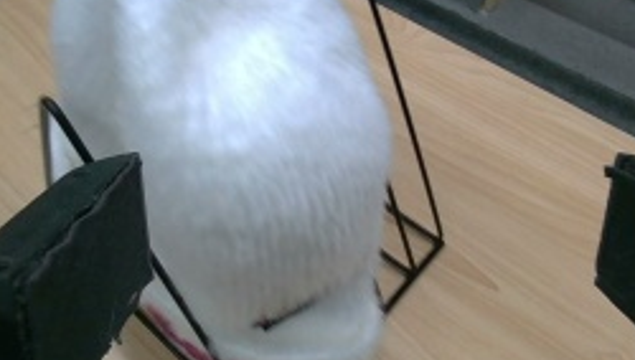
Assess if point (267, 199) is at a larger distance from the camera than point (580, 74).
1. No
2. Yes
1
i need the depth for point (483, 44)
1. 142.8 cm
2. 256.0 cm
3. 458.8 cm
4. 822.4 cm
1
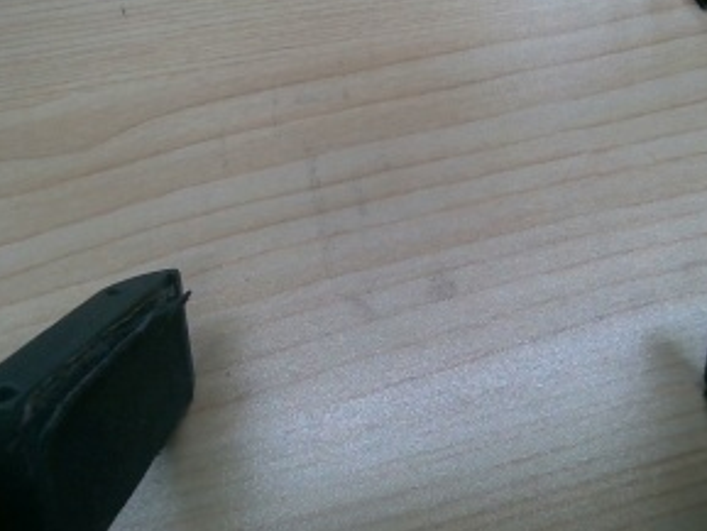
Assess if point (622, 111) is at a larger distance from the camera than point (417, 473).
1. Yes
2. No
1
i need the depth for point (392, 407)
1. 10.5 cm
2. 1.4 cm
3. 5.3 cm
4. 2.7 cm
1
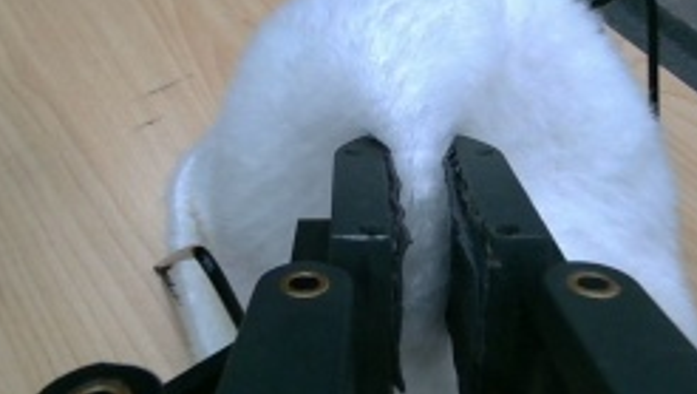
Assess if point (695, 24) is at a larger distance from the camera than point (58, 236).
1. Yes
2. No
1
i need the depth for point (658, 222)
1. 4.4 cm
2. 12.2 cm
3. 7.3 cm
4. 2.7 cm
2
